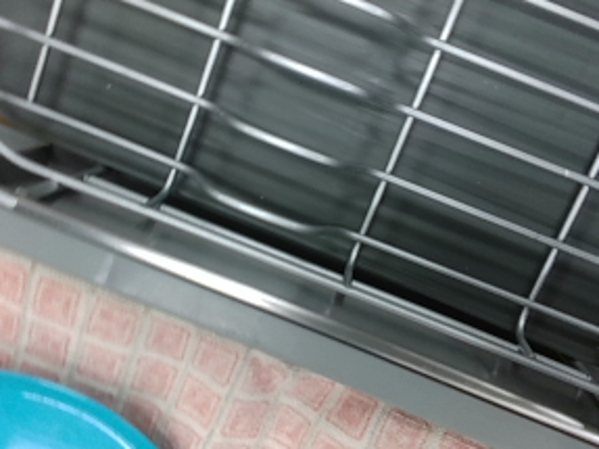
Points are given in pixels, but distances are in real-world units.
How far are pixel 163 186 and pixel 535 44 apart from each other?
18.5 cm

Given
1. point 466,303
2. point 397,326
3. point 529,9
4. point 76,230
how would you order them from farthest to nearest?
point 466,303
point 529,9
point 397,326
point 76,230

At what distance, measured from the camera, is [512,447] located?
0.772ft

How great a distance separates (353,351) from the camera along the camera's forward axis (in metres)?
0.23

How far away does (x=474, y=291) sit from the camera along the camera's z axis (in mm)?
308

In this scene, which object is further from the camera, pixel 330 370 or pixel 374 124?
pixel 374 124

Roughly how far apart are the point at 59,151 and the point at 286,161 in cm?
10.9

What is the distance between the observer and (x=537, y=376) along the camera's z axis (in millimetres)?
265

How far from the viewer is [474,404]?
23.3cm

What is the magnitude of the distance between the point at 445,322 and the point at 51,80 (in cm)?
22.0

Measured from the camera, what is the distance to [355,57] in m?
0.29

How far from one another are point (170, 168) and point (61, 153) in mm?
51

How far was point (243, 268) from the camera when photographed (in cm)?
25.3

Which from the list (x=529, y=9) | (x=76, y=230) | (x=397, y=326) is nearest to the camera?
(x=76, y=230)

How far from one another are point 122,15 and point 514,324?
0.24 meters

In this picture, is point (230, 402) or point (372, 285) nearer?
point (230, 402)

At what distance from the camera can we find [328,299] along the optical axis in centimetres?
25.6

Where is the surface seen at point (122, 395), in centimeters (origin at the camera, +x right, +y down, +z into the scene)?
(-7.5, 7.2, 27.3)

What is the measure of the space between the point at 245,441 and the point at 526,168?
0.18m

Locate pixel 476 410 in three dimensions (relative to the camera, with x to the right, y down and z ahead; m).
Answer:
(0.065, 0.068, 0.233)

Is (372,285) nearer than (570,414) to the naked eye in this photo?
No

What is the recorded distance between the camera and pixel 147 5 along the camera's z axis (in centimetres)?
27.8

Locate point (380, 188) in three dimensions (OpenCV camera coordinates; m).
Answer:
(0.037, -0.016, 0.292)
